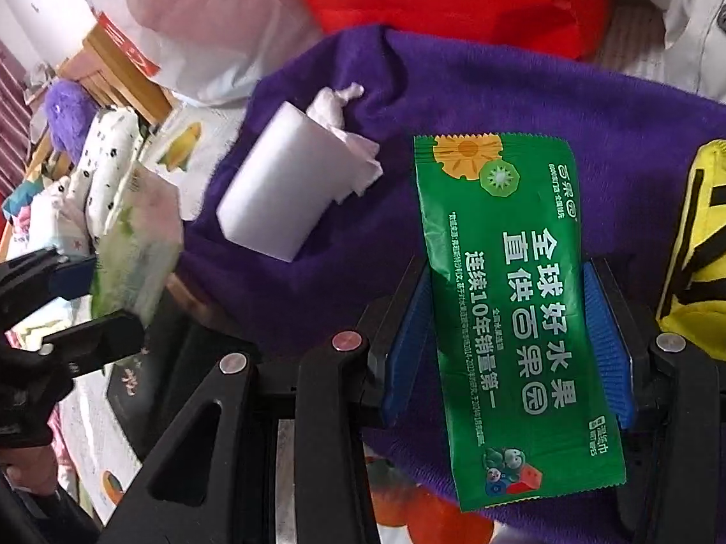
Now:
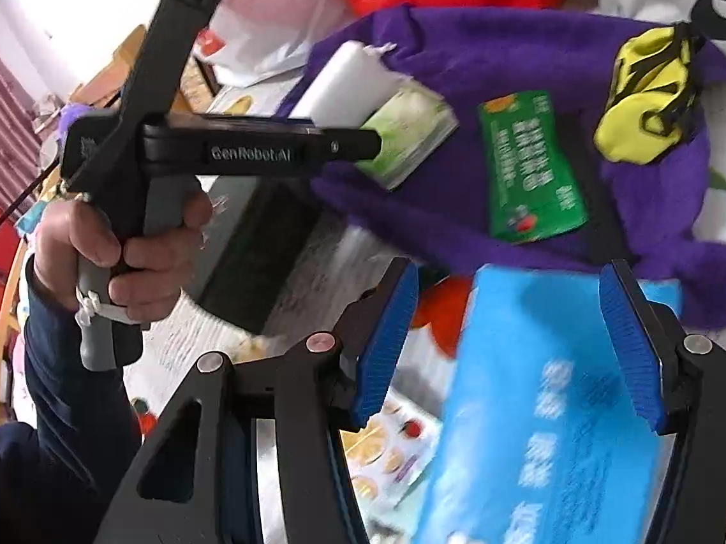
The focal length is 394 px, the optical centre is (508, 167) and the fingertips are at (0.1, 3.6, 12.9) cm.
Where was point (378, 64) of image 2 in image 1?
[336, 126]
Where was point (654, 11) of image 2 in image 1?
out of view
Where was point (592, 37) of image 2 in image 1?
[656, 120]
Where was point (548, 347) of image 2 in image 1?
out of view
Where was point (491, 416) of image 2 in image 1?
out of view
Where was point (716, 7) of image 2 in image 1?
out of view
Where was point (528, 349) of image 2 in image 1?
out of view
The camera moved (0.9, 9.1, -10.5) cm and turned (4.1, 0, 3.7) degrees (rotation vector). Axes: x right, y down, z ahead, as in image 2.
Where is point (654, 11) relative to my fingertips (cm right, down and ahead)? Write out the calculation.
Match in image 1: out of view, so can't triangulate
Estimated depth ≈ 27.7 cm
Right of the camera ≈ 11.4 cm
Down from the camera ≈ -12.3 cm
Offset = (right, down, depth) - fingertips = (11.4, -12.3, 27.7) - (0.1, 3.6, 12.9) = (11.3, -15.9, 14.8) cm
Would closing now pinch that exact spot? no
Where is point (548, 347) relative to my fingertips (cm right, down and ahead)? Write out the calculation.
Match in image 1: out of view, so can't triangulate
Estimated depth ≈ 13.9 cm
Right of the camera ≈ 1.5 cm
Down from the camera ≈ 6.9 cm
Offset = (right, down, depth) - fingertips = (1.5, 6.9, 13.9) - (0.1, 3.6, 12.9) = (1.4, 3.3, 1.0) cm
Would closing now pinch that exact spot? no
